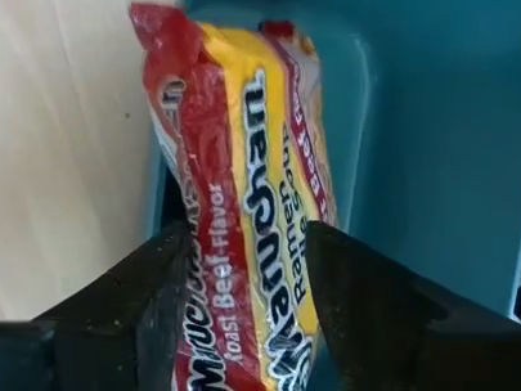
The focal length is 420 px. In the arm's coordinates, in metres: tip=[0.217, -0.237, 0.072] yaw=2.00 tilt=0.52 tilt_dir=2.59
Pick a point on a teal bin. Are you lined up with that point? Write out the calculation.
Teal bin: pixel (432, 35)
Where the gripper would land: (243, 235)
Offset right in the image: about 0.118 m
Offset up in the image: about 0.070 m
Image right, in the arm's axes = (cos(yaw), sin(yaw)) = (cos(2.00), sin(2.00)) = (-0.416, 0.909)
Image up, in the arm's axes = (-sin(yaw), cos(yaw)) = (-0.909, -0.416)
Move = offset right * image right + offset up * image up = 0.118 * (-0.416, 0.909) + 0.070 * (-0.909, -0.416) = (-0.113, 0.078) m
New position = tip + move = (0.217, -0.237) + (-0.113, 0.078) = (0.104, -0.159) m
Length of the move = sqrt((-0.113)^2 + 0.078^2) = 0.137 m
Lined up (within 0.02 m)? 0.137 >= 0.02, so no
